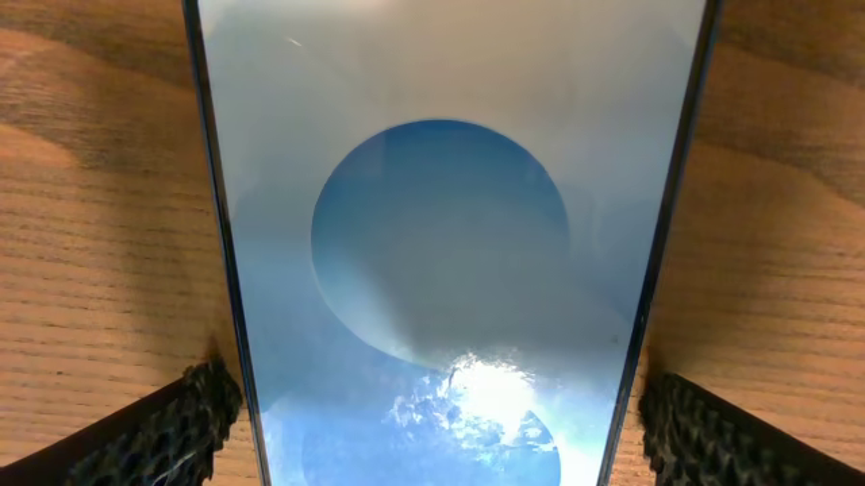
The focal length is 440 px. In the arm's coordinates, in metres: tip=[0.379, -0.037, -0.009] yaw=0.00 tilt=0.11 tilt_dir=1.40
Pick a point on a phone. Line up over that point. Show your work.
Phone: pixel (449, 135)
Spot straight below the gripper: (431, 398)
Offset right in the picture: about 0.002 m
Offset up in the picture: about 0.057 m
Picture right, in the arm's axes = (cos(yaw), sin(yaw)) = (cos(0.00), sin(0.00)) = (1.000, 0.000)
Picture up, in the arm's axes = (-sin(yaw), cos(yaw)) = (0.000, 1.000)
Move = offset right * picture right + offset up * picture up = 0.002 * (1.000, 0.000) + 0.057 * (0.000, 1.000) = (0.002, 0.057) m
Goal = tip + move = (0.379, -0.037) + (0.002, 0.057) = (0.381, 0.020) m
Length of the move = sqrt(0.002^2 + 0.057^2) = 0.057 m
Lined up to begin with (within 0.02 m)? 0.057 >= 0.02, so no
